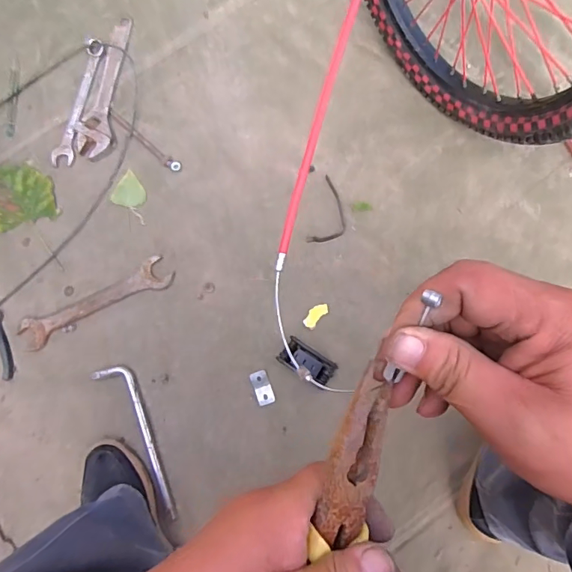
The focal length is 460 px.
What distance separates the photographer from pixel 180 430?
71.9cm

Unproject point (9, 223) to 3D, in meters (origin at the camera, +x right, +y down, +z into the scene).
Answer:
(-0.475, -0.107, 0.793)

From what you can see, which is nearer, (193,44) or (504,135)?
(504,135)

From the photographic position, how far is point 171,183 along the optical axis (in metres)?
0.787

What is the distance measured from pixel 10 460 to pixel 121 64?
0.692 metres

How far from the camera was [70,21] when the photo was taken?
83.9 centimetres

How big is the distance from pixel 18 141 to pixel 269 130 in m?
0.446

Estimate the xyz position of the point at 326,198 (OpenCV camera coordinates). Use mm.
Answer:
(66, -143, 752)

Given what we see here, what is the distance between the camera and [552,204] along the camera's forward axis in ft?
2.403

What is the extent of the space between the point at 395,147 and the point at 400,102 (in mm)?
83

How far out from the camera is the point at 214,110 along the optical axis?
808mm

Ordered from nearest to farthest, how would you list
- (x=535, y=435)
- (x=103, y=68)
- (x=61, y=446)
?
1. (x=535, y=435)
2. (x=61, y=446)
3. (x=103, y=68)

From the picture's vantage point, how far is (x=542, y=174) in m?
0.745

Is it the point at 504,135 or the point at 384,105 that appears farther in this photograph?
the point at 384,105

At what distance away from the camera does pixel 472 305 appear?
0.190 m

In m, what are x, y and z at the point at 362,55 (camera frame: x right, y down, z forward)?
(0.132, -0.396, 0.794)

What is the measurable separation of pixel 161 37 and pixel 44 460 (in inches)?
29.28

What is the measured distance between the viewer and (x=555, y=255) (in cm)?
72.5

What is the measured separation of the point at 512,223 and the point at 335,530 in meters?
0.656

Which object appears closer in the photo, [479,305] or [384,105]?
[479,305]

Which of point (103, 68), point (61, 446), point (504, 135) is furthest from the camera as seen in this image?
point (103, 68)

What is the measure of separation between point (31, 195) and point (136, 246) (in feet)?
0.708

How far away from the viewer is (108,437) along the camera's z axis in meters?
0.722
